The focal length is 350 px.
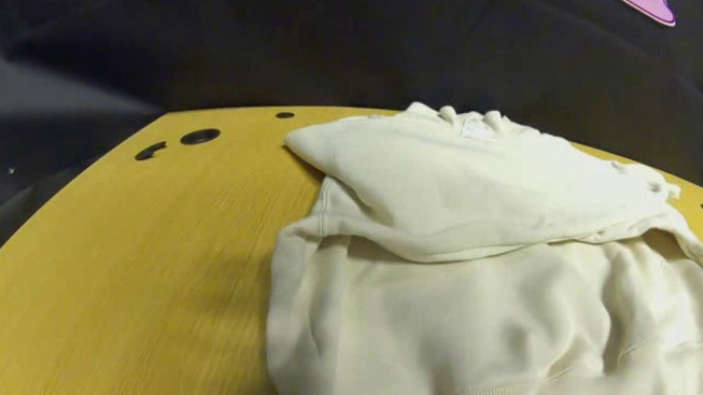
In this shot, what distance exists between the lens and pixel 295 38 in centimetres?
42.3

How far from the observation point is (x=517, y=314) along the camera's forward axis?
176 millimetres

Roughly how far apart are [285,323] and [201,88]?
0.473 m

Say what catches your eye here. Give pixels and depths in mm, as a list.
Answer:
- cream sweatshirt [494, 312]: 178 mm
- wooden table [107, 312]: 173 mm

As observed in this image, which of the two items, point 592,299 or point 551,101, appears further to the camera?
point 551,101

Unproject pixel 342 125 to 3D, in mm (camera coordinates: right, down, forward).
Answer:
(-9, -92, 379)

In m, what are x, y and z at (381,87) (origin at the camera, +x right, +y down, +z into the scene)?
(0.045, -0.187, 0.488)

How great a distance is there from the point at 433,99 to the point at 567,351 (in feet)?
1.420

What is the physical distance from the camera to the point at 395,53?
435 millimetres

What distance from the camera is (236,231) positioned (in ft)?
0.813

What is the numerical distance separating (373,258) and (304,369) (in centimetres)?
9.5

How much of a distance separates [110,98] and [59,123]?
0.330 ft

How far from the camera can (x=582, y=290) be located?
7.49 inches

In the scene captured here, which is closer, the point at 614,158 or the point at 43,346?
the point at 43,346

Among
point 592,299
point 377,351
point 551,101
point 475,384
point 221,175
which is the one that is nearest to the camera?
point 475,384

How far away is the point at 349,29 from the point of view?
1.338 ft

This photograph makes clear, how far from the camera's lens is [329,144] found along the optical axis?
344 millimetres

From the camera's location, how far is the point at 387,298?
189 mm
